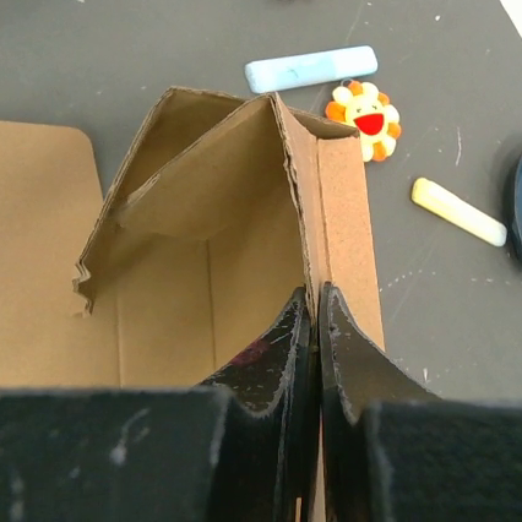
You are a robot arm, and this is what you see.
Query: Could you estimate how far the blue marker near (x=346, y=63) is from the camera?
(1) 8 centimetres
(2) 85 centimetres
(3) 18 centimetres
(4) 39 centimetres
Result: (4) 39 centimetres
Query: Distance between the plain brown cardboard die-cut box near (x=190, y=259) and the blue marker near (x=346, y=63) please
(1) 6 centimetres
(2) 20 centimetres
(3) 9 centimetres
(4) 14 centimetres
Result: (2) 20 centimetres
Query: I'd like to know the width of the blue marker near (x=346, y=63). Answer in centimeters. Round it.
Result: 2 centimetres
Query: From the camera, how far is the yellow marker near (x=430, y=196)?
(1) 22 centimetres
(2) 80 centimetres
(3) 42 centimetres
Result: (3) 42 centimetres
